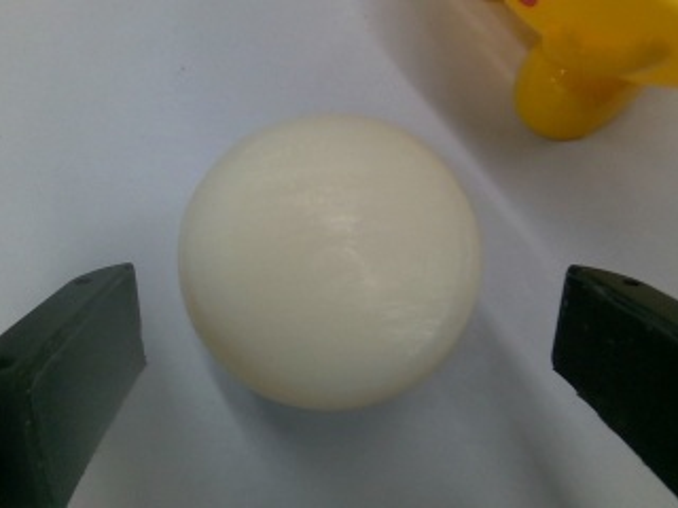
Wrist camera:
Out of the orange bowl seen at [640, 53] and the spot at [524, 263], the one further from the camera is the spot at [524, 263].
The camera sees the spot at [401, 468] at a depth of 118 mm.
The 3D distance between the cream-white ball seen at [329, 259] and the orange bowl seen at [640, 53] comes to 77 mm.
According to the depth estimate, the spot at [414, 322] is 92 mm from the camera.
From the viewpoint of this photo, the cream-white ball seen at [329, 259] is 93 mm away.
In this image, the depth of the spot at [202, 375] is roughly 123 mm.
